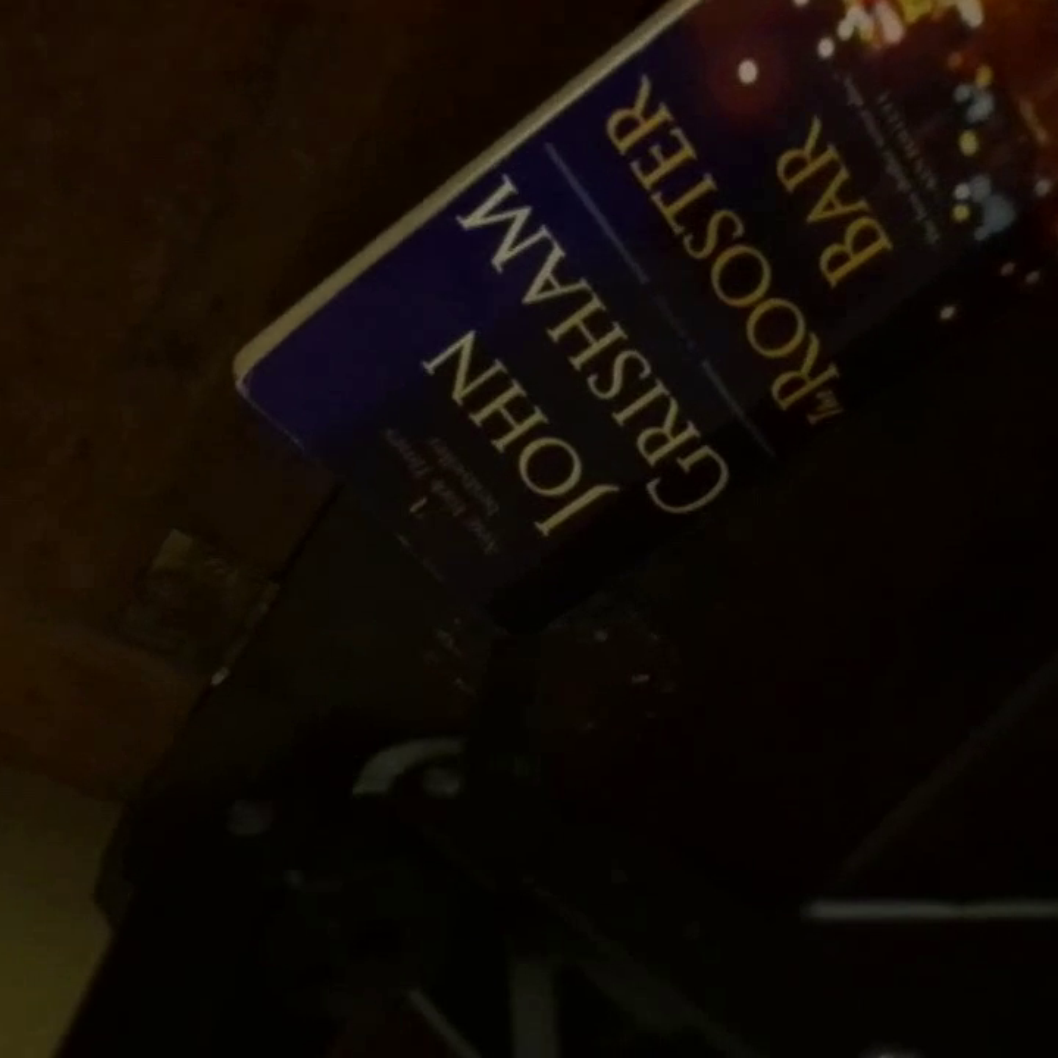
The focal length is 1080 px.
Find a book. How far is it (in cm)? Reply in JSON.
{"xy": [820, 163], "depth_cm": 23.4}
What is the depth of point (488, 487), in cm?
26.3
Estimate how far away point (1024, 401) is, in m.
0.30
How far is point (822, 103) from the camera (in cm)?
22.8
